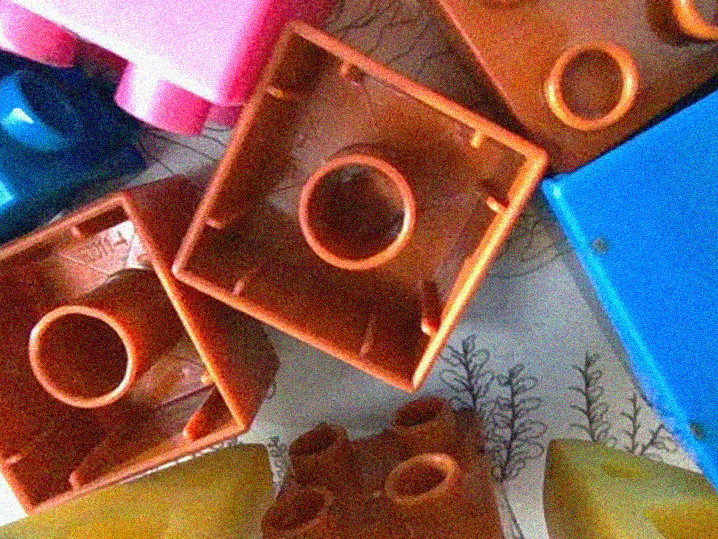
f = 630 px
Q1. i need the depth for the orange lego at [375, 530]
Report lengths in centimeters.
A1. 7.6cm.

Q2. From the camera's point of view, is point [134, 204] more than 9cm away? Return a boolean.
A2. False

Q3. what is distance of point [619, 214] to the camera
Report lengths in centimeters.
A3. Somewhere near 5.9cm.

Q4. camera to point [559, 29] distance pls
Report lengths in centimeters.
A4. It's 6.4cm away.

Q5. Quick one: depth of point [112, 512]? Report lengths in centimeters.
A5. Depth: 7.4cm.

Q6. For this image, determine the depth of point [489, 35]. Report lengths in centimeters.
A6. It's roughly 6.5cm from the lens.

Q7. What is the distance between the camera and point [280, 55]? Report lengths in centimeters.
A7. About 6.4cm from the camera.

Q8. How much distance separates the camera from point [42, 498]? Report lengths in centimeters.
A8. Approximately 8.3cm.

